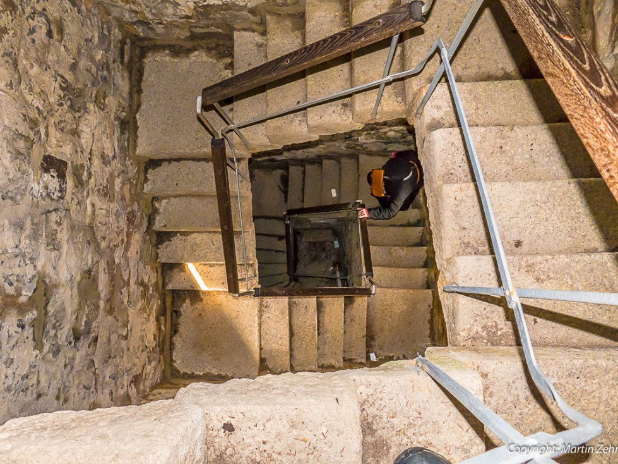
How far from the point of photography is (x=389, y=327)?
3957mm

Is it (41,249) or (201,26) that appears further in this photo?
(201,26)

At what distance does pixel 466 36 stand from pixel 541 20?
105 centimetres

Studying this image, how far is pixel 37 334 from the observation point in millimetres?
1706

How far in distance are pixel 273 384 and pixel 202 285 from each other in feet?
6.17

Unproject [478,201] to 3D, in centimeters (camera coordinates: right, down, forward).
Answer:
(77, -14, 167)

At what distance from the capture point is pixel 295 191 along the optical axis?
14.7 feet

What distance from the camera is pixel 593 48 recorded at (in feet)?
5.82

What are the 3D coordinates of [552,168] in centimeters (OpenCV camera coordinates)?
(114, -30, 174)

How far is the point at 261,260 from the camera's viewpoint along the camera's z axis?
461 centimetres

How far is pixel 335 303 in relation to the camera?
375 centimetres

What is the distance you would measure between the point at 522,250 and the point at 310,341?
90.0 inches

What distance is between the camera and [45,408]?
1.75 m

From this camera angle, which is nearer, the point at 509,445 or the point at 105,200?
the point at 509,445

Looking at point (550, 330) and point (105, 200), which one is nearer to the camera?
point (550, 330)

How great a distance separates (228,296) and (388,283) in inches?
72.7

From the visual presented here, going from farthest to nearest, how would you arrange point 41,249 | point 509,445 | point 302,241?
point 302,241 → point 41,249 → point 509,445

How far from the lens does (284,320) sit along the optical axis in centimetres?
328

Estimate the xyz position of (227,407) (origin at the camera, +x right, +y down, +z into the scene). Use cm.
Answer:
(-28, 60, 124)

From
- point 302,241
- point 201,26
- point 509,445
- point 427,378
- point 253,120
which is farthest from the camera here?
point 302,241

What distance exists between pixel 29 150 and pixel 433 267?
12.0 ft

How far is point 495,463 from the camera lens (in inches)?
25.6

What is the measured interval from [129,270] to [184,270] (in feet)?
1.68
